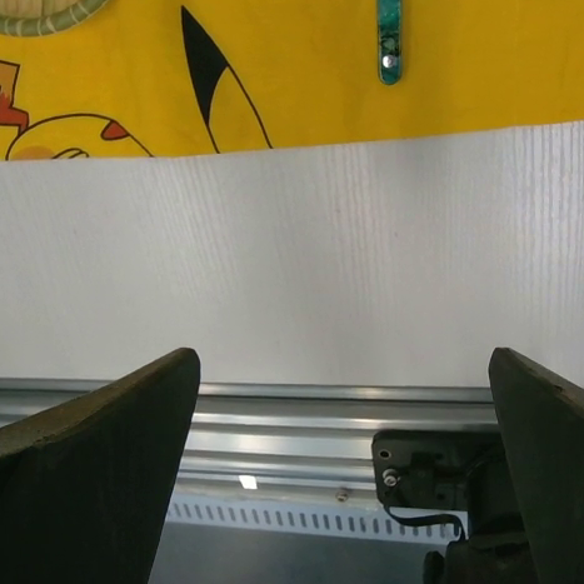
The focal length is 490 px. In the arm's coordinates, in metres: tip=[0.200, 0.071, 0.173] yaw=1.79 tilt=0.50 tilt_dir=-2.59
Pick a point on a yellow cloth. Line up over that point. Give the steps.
Yellow cloth: pixel (498, 55)
Where the gripper would land: (394, 218)
Error right in the image ≈ 0.050 m
Error up in the image ≈ 0.090 m
Image right, in the arm's axes = (cos(yaw), sin(yaw)) = (cos(1.79), sin(1.79)) = (-0.217, 0.976)
Image up, in the arm's axes = (-sin(yaw), cos(yaw)) = (-0.976, -0.217)
Move = error right × image right + error up × image up = 0.050 × (-0.217, 0.976) + 0.090 × (-0.976, -0.217) = (-0.099, 0.029) m
Target = tip + move = (0.200, 0.071) + (-0.099, 0.029) = (0.101, 0.100) m
Length of the move = √((-0.099)² + 0.029²) = 0.103 m
Lined up to begin with (within 0.02 m)? 0.103 ≥ 0.02, so no
